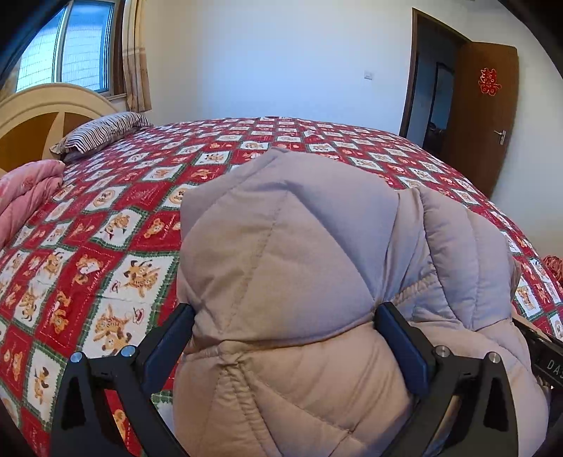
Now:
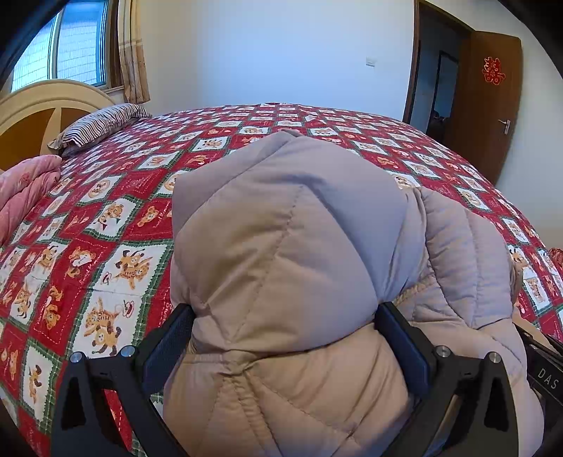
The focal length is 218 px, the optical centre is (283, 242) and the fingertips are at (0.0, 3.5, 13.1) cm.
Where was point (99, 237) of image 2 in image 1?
[106, 246]
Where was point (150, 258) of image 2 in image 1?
[158, 269]
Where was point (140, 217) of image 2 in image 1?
[146, 228]
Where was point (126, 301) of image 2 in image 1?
[136, 308]
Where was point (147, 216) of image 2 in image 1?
[153, 228]
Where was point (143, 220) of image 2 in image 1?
[150, 231]
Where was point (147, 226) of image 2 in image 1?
[154, 237]
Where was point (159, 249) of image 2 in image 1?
[166, 260]
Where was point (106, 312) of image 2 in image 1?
[116, 318]
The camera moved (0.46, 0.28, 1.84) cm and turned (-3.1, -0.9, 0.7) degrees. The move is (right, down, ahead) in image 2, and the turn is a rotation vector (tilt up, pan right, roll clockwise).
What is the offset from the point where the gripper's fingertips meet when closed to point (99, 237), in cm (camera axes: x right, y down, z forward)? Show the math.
In image 1: (106, 246)
Lens distortion: too large to triangulate
Depth: about 21.2 cm
Right of the camera: about -24.5 cm
Down from the camera: about -0.8 cm
Offset = (right, down, depth) - fingertips = (-24.5, -0.8, 21.2) - (0.0, 3.5, 13.1) = (-24.5, -4.3, 8.1) cm
Would closing now pinch that exact spot? no
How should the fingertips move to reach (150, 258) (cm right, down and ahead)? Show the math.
In image 1: (158, 269)
Lens distortion: too large to triangulate
Depth: about 19.9 cm
Right of the camera: about -14.1 cm
Down from the camera: about 1.7 cm
Offset = (right, down, depth) - fingertips = (-14.1, 1.7, 19.9) - (0.0, 3.5, 13.1) = (-14.1, -1.8, 6.8) cm
Would closing now pinch that exact spot? no
